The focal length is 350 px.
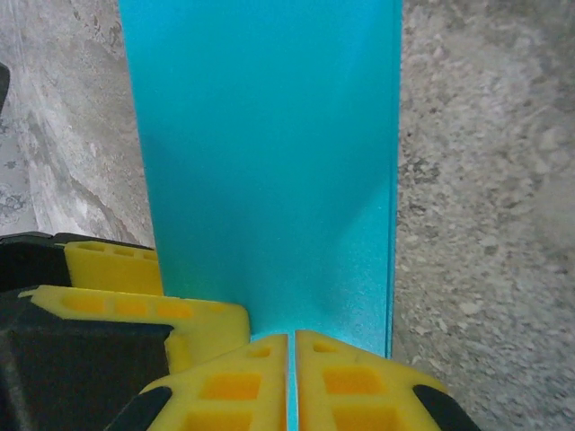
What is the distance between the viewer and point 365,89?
0.07 metres

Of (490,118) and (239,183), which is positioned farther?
(239,183)

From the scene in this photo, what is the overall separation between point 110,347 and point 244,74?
71 millimetres

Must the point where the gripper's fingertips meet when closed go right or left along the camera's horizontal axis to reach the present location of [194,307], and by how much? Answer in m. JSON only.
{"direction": "left", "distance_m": 0.030}

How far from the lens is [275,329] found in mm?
113

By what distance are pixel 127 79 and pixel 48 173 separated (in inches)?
11.04

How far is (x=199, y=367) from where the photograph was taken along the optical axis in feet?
0.23

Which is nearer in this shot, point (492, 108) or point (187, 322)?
point (492, 108)

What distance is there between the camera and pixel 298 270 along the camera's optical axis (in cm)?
10.2

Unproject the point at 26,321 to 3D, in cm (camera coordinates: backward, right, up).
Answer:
(-7.8, -5.9, -2.4)

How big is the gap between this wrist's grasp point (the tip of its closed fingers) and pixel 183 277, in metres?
0.05

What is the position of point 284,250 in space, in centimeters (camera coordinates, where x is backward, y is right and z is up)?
(-10.0, -0.1, -1.0)

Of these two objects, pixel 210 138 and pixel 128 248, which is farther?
pixel 128 248

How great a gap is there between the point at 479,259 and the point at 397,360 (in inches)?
1.40

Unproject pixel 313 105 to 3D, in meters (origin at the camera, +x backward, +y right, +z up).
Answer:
(-0.073, 0.005, 0.023)

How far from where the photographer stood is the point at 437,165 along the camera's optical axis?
7.1 cm

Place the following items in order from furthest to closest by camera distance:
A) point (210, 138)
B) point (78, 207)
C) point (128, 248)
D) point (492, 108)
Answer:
point (78, 207), point (128, 248), point (210, 138), point (492, 108)

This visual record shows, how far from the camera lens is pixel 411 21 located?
0.224 feet

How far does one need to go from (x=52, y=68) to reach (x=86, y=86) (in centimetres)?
8.7

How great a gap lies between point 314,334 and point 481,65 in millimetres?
67

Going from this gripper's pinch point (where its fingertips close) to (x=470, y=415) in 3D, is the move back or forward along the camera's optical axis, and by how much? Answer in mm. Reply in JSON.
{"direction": "back", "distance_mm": 17}

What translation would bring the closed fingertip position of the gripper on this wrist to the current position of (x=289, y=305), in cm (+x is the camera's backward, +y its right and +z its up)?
(-1.4, -0.1, 0.8)

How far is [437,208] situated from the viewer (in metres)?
0.07

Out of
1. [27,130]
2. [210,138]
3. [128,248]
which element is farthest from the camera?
[27,130]

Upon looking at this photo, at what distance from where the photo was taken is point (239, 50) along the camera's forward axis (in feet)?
0.25

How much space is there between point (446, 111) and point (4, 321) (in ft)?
0.34

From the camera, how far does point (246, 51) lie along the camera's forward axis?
0.245 ft
